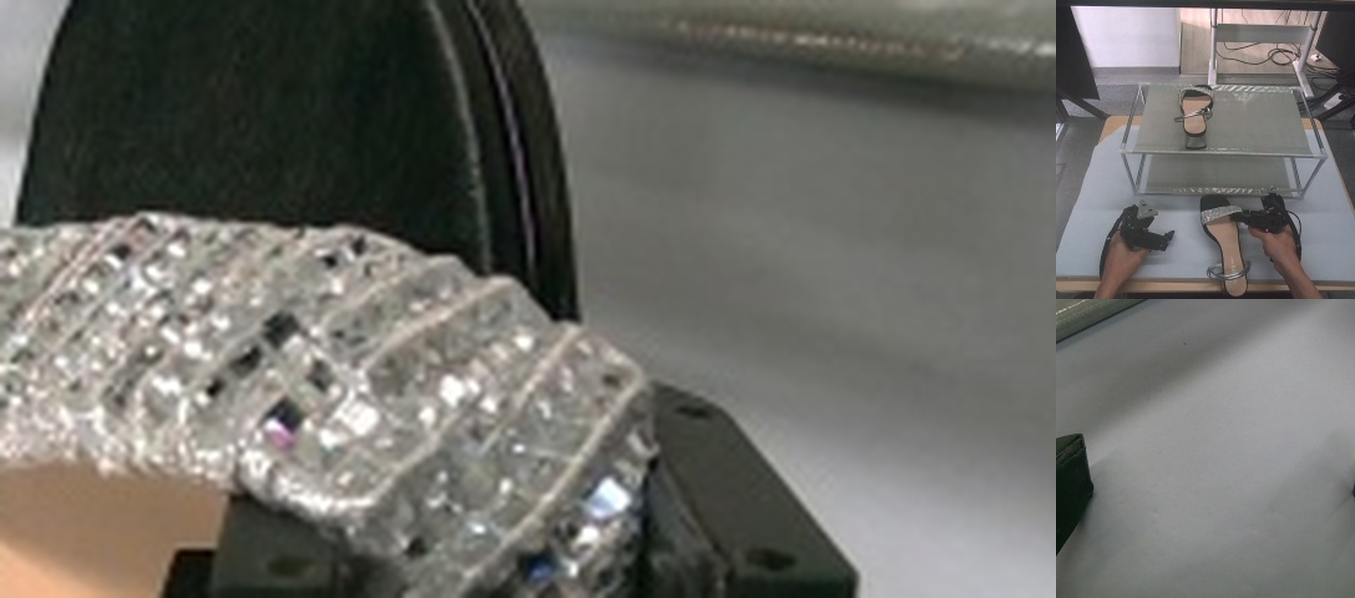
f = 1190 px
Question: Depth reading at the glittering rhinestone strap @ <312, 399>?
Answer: Roughly 8.3 cm from the viewpoint.

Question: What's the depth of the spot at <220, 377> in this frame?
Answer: Close to 8.5 cm.

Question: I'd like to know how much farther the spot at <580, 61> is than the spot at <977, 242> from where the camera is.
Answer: Looks like 5.0 cm.

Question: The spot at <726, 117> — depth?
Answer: Somewhere near 18.4 cm.

